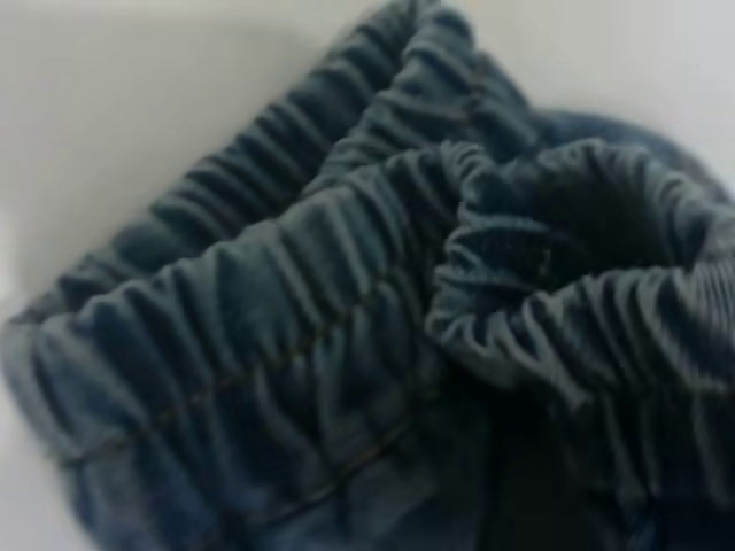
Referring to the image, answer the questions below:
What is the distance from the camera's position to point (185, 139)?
152 mm

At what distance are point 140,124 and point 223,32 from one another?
0.028 m

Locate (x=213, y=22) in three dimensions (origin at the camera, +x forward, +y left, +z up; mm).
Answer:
(155, 36, 57)

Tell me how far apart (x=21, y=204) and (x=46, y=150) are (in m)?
0.012

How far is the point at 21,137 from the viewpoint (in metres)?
0.137

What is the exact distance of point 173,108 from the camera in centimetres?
15.1

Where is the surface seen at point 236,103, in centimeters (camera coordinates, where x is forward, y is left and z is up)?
(15.7, 3.1, 4.0)

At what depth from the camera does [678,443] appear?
0.102 metres

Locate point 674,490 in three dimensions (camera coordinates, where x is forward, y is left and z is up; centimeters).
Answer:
(10.4, -4.4, -3.0)

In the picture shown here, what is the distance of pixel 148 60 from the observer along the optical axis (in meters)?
0.149

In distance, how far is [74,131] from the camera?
0.465ft

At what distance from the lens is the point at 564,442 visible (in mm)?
107

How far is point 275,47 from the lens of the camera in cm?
16.2

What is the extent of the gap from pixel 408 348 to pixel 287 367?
21 mm

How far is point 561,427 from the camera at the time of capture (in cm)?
10.6

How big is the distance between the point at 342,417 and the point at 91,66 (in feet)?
0.288
